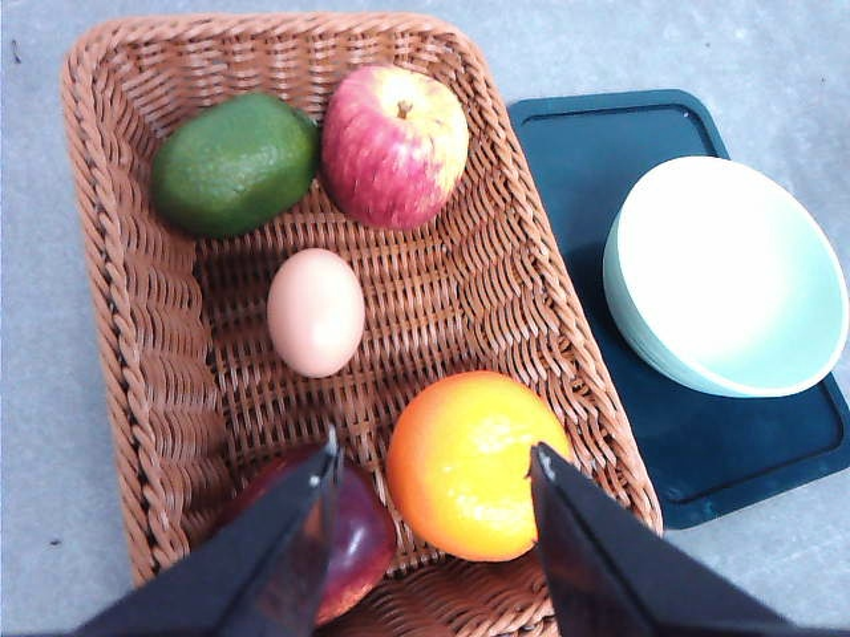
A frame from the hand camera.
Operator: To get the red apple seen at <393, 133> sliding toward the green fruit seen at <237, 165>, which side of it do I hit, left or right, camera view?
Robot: Right
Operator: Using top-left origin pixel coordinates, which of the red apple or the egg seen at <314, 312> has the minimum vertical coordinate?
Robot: The red apple
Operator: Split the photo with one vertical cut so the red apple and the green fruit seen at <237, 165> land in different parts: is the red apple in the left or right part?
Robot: Right
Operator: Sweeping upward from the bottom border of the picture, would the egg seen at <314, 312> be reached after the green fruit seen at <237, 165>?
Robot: No
